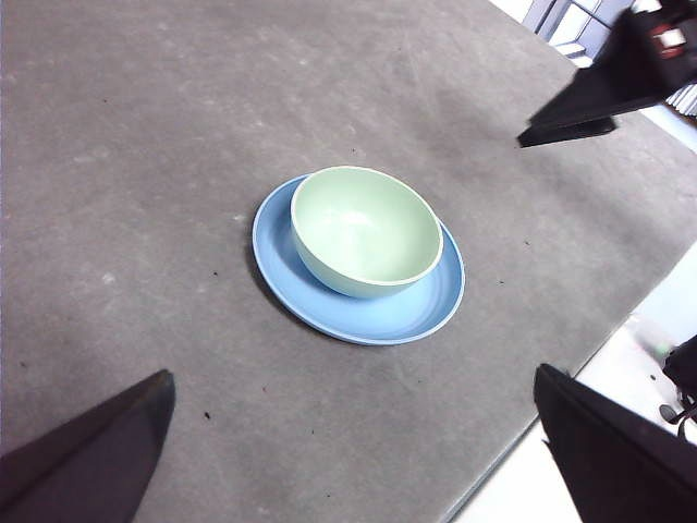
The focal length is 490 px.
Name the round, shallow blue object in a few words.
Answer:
a blue plate
Give me the depth of the bowl located at [365, 231].
Answer:
487 mm
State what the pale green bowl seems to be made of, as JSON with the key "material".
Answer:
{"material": "plastic or ceramic"}
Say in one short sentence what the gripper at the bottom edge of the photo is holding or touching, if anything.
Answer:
The gripper isn't holding or touching anything.
